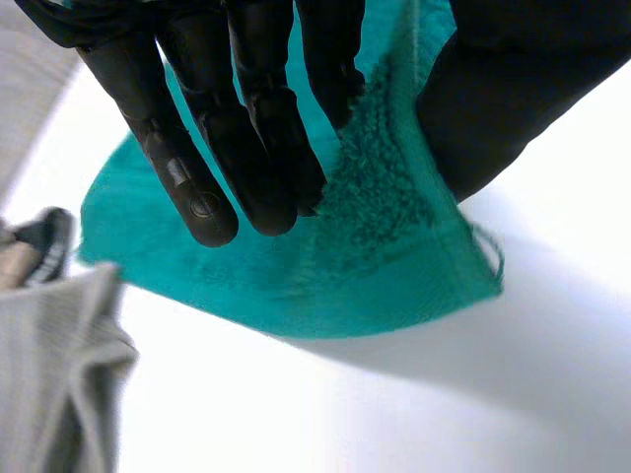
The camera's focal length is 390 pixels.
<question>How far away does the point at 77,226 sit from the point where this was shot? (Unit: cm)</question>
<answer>The distance between the camera and the point at 77,226 comes out to 39.9 cm.</answer>
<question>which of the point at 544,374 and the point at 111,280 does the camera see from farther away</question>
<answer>Given the point at 544,374 and the point at 111,280, the farther one from the lens is the point at 111,280.</answer>
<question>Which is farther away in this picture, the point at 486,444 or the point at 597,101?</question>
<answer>When the point at 486,444 and the point at 597,101 are compared by camera distance, the farther is the point at 597,101.</answer>
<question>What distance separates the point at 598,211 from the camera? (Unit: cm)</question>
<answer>The point at 598,211 is at a depth of 20.4 cm.</answer>
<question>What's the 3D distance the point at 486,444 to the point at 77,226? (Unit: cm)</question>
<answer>The 3D distance between the point at 486,444 and the point at 77,226 comes to 41.0 cm.</answer>
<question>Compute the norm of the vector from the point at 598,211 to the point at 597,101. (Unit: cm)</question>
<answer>The distance of the point at 598,211 from the point at 597,101 is about 7.4 cm.</answer>
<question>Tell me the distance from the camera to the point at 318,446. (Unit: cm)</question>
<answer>From where the picture was taken, the point at 318,446 is about 20.3 cm away.</answer>
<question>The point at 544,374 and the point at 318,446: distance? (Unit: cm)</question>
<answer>The vector from the point at 544,374 to the point at 318,446 has a length of 11.8 cm.</answer>
